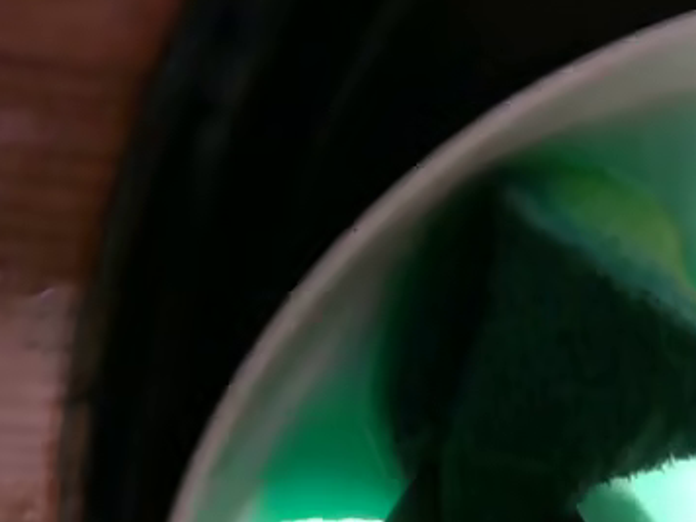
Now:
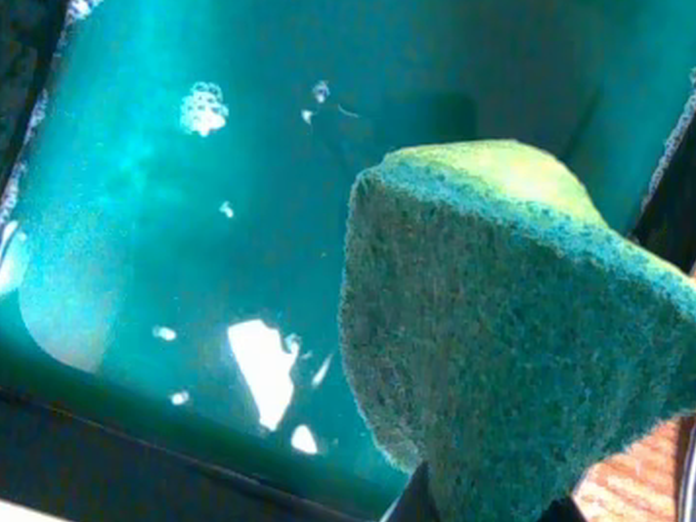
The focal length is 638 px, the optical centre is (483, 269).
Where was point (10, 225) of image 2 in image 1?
out of view
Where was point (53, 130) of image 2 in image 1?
out of view
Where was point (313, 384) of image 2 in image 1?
out of view
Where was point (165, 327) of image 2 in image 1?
out of view
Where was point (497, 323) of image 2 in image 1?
moved
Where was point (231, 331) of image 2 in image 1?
out of view
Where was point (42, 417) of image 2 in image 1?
out of view
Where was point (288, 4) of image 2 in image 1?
out of view
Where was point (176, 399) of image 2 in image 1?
out of view
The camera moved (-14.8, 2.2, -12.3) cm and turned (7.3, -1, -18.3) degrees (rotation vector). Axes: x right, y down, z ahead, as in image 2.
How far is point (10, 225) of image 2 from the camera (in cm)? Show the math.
Match in image 1: out of view, so can't triangulate
Estimated depth ≈ 18.4 cm
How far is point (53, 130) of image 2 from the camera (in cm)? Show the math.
Match in image 1: out of view, so can't triangulate
Estimated depth ≈ 18.0 cm
